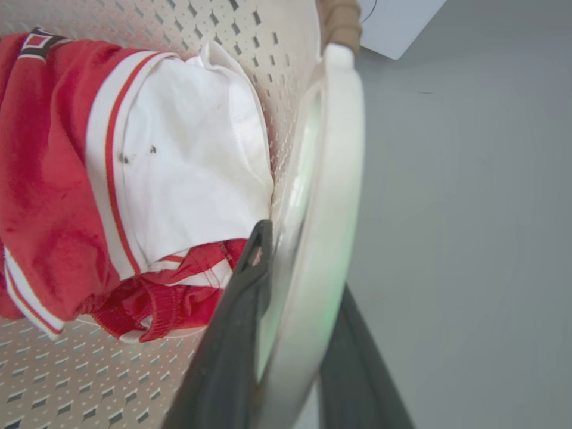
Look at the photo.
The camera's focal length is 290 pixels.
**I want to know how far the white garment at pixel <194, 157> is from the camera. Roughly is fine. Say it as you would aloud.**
sixteen centimetres

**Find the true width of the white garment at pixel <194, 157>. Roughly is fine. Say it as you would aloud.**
eight centimetres

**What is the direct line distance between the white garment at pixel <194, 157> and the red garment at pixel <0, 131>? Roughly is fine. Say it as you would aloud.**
nine centimetres

